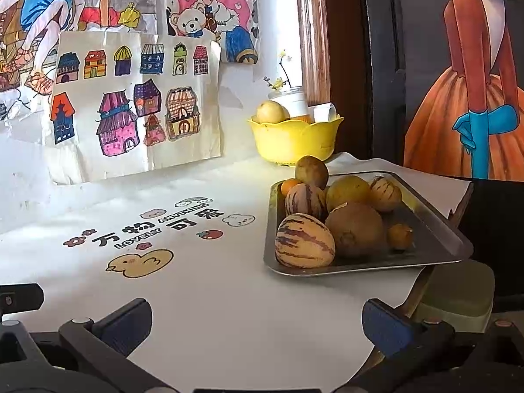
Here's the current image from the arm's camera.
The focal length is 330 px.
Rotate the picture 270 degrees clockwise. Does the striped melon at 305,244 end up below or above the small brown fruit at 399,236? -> below
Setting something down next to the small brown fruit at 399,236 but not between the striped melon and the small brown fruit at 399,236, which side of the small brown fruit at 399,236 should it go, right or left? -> right
